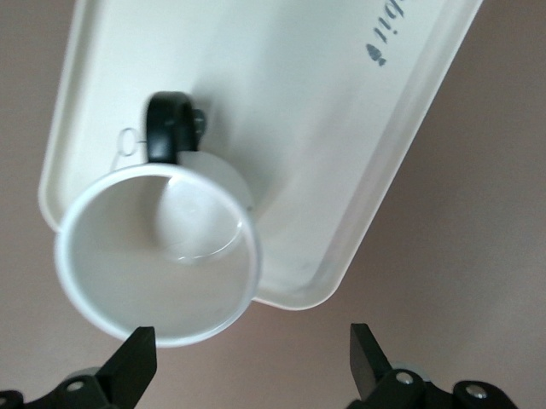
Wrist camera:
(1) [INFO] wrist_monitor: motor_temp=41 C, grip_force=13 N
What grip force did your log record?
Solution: 13 N
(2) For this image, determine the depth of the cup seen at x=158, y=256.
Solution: 0.21 m.
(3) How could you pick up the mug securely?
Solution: Grip it by the handle or rim.
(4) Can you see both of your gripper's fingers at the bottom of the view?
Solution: Yes, both are visible.
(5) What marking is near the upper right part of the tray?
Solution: There is dark grey lettering with a small leaf-like or heart-like shape at one end.
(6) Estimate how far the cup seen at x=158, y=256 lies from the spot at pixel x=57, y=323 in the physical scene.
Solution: 0.13 m.
